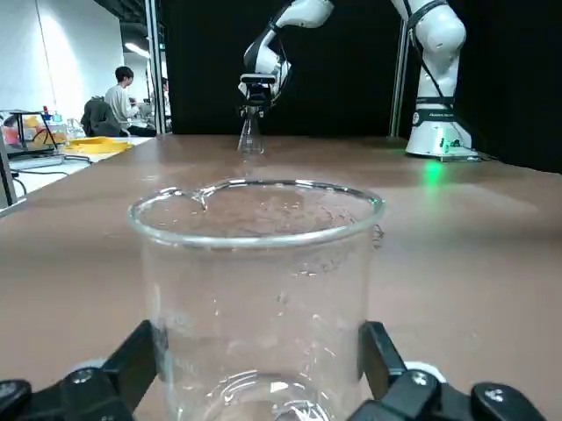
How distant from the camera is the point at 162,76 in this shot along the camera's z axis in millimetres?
1537

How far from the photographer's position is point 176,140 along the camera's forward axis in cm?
138.8

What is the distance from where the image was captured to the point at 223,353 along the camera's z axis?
0.419 ft

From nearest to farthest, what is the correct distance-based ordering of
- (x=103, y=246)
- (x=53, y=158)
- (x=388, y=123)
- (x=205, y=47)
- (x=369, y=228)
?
(x=369, y=228) → (x=103, y=246) → (x=53, y=158) → (x=205, y=47) → (x=388, y=123)

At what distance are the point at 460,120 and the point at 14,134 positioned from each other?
1420mm

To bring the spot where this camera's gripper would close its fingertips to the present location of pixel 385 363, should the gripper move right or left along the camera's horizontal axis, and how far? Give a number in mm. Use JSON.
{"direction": "right", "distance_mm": 40}

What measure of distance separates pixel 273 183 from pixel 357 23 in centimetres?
168.5

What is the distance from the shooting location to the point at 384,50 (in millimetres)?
1643

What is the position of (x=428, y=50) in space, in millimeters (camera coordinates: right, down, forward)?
(431, -489, 1001)

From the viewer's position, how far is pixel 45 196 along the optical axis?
0.59m

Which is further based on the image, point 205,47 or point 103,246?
point 205,47

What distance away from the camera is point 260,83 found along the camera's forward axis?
851mm

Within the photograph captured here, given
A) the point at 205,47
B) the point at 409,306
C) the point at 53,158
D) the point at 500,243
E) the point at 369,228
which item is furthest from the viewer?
the point at 205,47

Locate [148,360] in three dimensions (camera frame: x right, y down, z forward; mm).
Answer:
(-50, 54, 126)

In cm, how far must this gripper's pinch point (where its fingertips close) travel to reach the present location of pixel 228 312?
4.0

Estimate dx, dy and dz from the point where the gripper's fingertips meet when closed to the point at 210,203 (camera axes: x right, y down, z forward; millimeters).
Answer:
(-31, -57, 31)

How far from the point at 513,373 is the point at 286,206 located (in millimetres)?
182

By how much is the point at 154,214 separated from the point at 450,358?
211 millimetres

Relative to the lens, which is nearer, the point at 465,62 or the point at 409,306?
the point at 409,306

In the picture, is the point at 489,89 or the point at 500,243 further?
the point at 489,89

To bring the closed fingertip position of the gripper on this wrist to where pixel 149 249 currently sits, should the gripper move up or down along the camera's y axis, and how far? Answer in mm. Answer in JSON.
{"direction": "up", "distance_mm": 39}

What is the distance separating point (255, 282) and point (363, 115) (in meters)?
1.75

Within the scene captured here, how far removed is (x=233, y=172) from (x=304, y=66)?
1026 mm

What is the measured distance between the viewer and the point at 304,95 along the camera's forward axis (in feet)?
5.41

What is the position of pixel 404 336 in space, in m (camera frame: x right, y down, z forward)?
(0.090, 0.090, 0.251)

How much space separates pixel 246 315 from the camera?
122 millimetres

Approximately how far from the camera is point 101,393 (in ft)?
0.29
